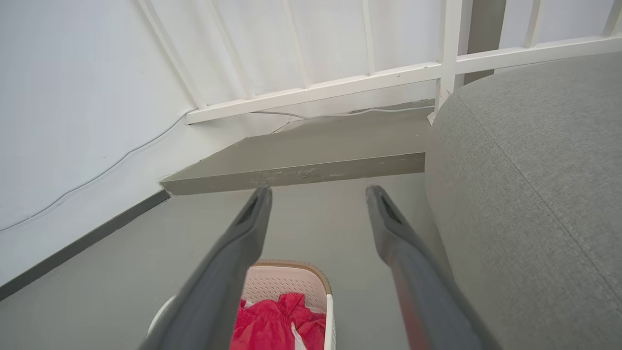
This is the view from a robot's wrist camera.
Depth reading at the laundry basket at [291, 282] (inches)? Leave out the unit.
17.2
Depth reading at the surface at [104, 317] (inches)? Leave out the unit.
22.8
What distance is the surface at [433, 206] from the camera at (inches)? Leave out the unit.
16.9
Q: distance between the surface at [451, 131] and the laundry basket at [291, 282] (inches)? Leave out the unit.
14.6
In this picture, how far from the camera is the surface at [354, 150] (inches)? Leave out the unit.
29.1
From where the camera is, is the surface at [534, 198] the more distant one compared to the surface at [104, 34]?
no
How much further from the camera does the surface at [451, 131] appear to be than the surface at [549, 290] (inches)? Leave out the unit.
7.1
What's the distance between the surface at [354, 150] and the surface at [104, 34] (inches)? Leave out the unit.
31.2
